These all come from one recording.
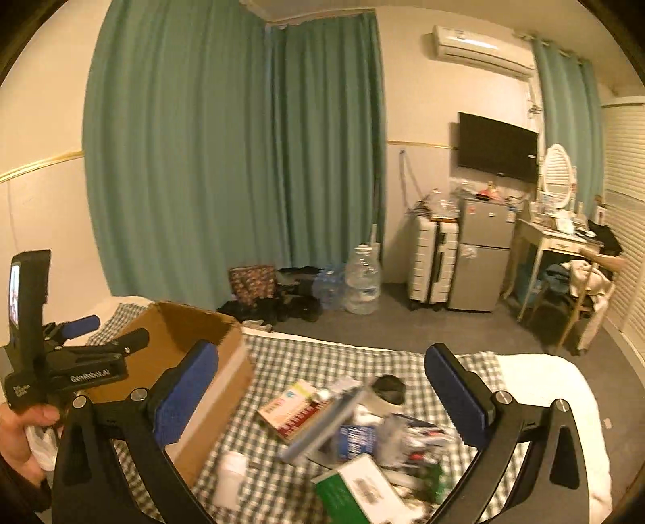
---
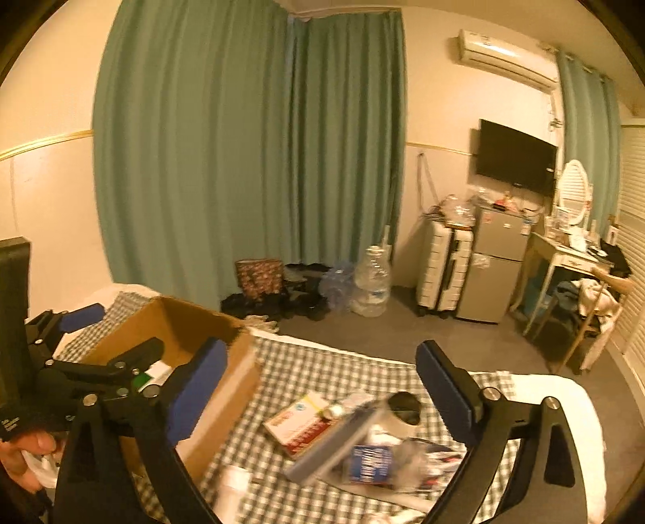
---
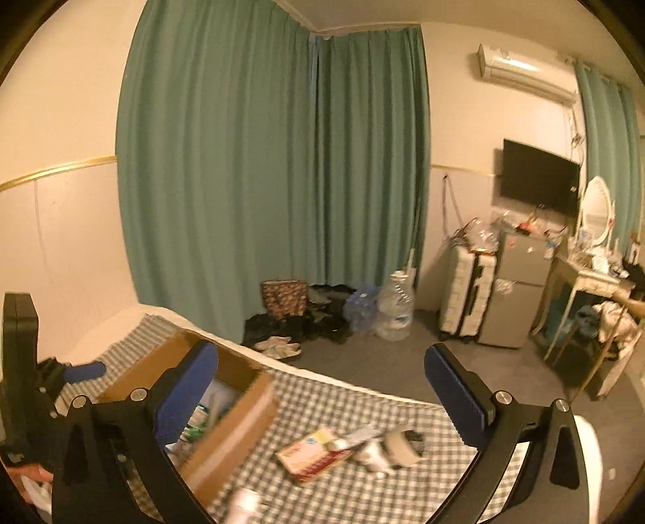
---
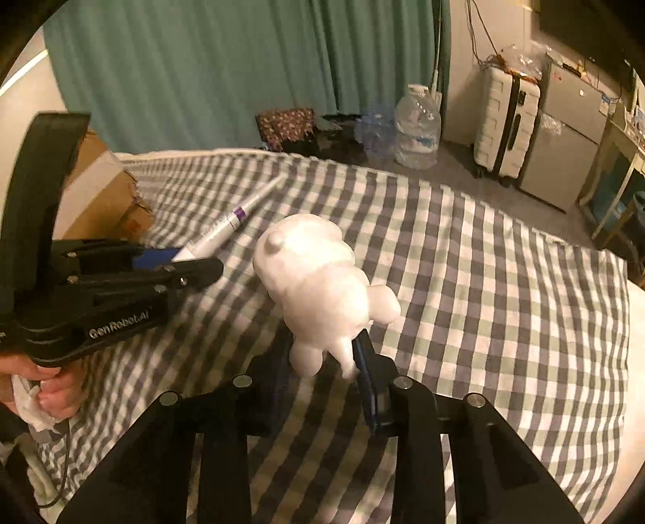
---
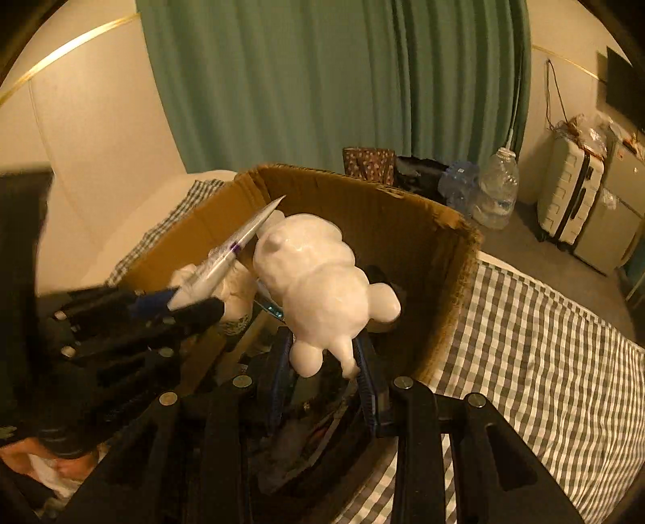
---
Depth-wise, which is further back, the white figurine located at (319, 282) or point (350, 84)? point (350, 84)
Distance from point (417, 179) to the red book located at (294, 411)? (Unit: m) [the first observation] 1.74m
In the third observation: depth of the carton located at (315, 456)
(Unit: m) 0.32m
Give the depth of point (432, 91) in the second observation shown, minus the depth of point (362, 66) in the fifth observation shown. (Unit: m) 0.29m
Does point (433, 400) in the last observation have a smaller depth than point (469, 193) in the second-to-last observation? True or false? true
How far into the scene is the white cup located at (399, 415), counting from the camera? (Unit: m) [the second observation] 0.30m
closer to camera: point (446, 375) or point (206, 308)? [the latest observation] point (206, 308)
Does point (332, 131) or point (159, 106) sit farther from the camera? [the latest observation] point (332, 131)
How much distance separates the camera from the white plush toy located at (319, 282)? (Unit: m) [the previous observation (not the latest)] 0.09m
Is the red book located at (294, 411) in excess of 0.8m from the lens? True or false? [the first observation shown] false
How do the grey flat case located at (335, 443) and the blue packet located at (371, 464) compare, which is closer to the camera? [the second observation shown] the blue packet
